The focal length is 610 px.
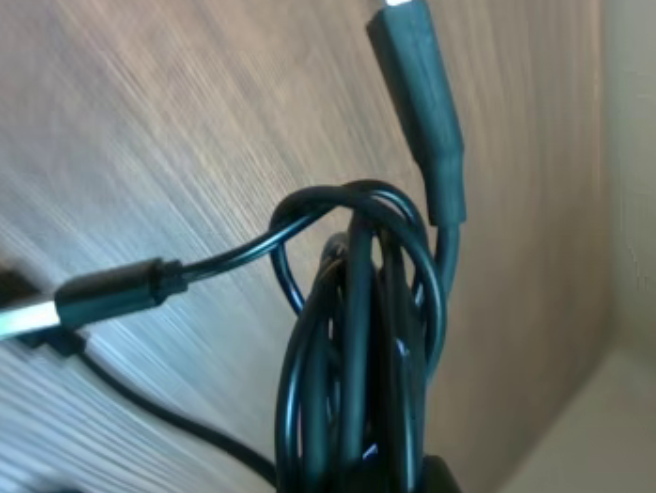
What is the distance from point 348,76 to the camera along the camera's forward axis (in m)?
0.387

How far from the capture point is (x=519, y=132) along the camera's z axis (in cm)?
52.6

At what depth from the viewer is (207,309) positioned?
397 mm

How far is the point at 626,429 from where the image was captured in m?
0.877

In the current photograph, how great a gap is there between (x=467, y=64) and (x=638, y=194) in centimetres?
33.5

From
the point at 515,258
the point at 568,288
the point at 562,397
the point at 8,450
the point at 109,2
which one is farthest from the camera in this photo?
the point at 562,397

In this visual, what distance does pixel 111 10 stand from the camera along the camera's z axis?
29.0cm

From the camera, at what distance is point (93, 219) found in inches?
12.86

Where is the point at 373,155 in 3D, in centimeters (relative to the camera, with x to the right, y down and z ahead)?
(3.3, -6.3, 42.8)

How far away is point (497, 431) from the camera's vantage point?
0.793m

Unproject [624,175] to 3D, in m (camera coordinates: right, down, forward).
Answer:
(0.336, -0.081, 0.655)

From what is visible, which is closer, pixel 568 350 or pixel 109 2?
pixel 109 2

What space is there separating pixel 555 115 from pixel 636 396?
22.60 inches

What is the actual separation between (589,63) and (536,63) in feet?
0.279

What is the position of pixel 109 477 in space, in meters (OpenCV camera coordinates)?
(-0.139, 0.149, 0.409)

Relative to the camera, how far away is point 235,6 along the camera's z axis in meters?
0.323

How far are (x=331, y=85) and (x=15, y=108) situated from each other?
0.564ft

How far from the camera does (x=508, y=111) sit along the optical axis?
0.504 metres

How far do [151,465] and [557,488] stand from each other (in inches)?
26.42

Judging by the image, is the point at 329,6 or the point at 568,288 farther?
the point at 568,288

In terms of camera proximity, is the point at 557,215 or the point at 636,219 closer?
the point at 557,215

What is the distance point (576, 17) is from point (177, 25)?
35.4 centimetres

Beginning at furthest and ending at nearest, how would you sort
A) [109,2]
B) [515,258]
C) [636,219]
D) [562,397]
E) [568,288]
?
[562,397]
[568,288]
[636,219]
[515,258]
[109,2]
